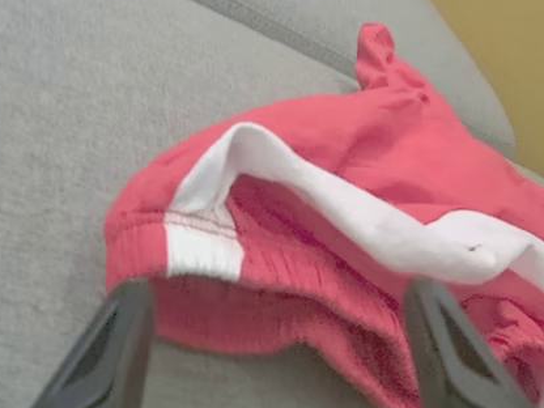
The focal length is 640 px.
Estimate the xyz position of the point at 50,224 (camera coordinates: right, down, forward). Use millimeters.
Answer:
(-64, 6, 184)

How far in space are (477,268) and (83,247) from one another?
11.6 cm

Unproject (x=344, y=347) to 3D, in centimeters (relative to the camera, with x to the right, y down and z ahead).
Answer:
(2.1, 4.1, 18.1)

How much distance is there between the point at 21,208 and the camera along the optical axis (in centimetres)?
18.3

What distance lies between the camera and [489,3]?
0.90m

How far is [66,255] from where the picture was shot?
0.18 metres

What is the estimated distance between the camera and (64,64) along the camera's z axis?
251 mm

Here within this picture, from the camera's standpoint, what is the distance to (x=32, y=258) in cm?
17.2

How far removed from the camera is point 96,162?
216 millimetres

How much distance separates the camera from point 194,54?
0.33 metres

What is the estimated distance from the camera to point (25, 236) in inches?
6.94

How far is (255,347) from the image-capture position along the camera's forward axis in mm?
182

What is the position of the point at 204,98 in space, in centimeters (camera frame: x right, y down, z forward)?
(-3.1, -4.8, 29.7)
